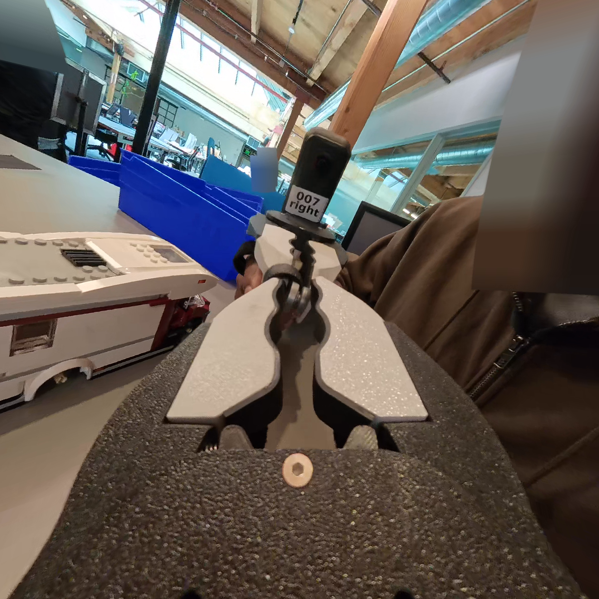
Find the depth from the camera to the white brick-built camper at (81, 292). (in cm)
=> 13.3 centimetres
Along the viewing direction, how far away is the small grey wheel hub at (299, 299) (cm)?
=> 14.0 centimetres
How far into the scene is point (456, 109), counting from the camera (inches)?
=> 104.7 inches
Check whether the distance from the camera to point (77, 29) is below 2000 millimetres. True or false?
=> false
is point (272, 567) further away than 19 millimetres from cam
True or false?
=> true
